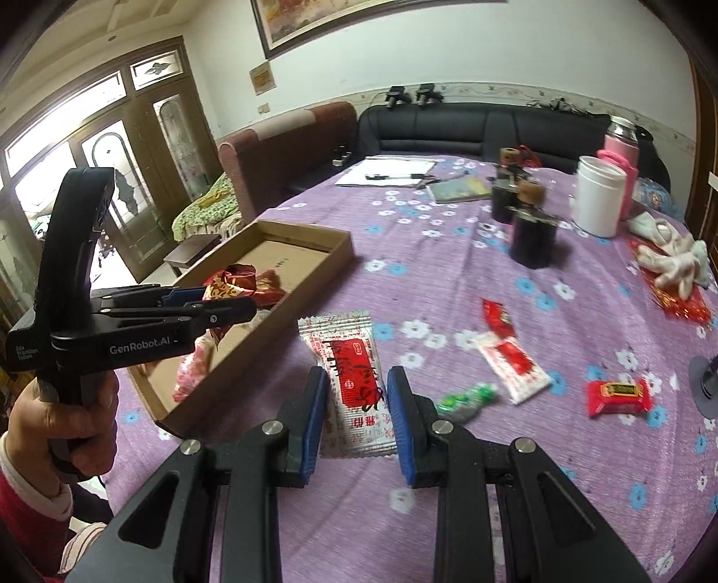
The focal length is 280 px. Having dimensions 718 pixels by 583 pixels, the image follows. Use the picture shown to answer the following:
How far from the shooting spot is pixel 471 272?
28.7cm

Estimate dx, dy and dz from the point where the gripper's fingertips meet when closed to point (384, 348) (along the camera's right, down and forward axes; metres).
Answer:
(0.023, 0.005, 0.115)

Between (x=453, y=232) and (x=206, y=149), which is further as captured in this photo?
(x=206, y=149)

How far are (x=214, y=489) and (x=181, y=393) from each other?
21.6 cm

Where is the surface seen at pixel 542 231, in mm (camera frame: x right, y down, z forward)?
(201, -76, 243)

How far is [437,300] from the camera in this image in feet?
0.892

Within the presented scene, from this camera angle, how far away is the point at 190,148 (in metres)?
2.448

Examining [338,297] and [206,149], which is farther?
[206,149]

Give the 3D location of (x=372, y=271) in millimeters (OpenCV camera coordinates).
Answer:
(18, -36, 328)

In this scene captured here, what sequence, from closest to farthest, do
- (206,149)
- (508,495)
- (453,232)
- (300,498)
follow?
(508,495)
(300,498)
(453,232)
(206,149)

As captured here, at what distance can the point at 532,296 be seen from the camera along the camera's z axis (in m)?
0.244

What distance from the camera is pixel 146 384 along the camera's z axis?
24.5cm

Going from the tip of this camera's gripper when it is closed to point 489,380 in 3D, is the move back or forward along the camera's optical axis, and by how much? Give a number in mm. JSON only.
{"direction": "forward", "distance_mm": 68}

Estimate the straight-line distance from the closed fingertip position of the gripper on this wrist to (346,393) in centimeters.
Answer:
1.7

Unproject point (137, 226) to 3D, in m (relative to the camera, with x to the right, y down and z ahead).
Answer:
(-2.427, -0.832, 2.242)

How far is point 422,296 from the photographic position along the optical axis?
11.05 inches

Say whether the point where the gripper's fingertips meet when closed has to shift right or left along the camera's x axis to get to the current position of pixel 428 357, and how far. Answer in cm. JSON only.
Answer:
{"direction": "right", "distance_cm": 6.0}

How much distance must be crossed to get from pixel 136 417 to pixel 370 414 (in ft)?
0.971

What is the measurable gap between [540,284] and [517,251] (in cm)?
4.8

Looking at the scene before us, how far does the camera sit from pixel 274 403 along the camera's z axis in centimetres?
22.1

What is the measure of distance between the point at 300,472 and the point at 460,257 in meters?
0.297

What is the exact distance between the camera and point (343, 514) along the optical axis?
5.68 inches

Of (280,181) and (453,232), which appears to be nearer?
(453,232)

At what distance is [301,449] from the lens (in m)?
0.070

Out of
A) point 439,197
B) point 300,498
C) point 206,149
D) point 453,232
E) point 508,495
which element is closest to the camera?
point 508,495

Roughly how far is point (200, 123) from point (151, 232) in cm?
143.7

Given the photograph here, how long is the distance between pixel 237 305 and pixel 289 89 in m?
2.450
